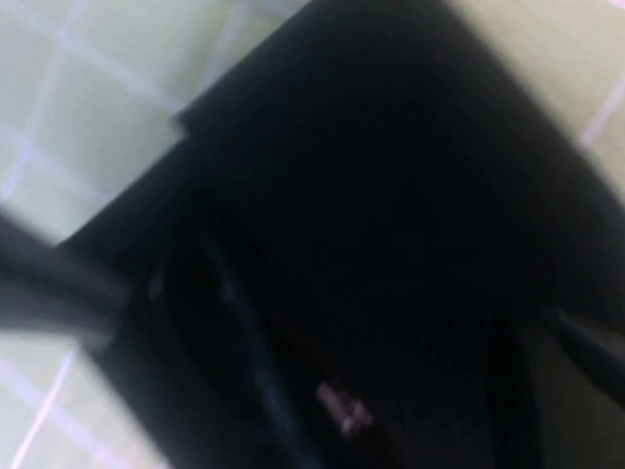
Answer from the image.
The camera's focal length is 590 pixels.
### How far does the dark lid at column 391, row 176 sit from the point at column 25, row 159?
126 mm

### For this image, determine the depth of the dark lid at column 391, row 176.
156 mm

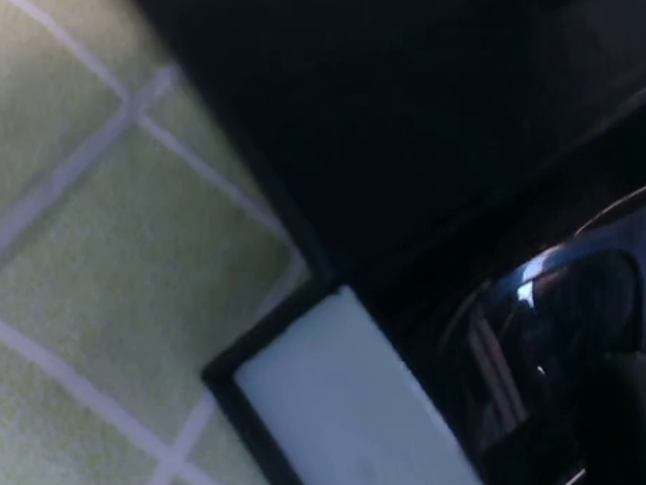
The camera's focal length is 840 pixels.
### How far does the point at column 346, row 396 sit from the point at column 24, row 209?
55 mm

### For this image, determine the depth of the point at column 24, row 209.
126 mm

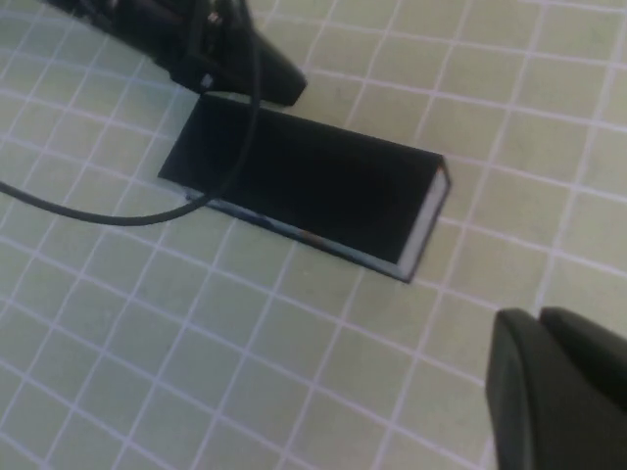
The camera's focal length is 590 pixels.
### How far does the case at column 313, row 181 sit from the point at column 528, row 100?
145 mm

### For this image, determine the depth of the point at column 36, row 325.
442 mm

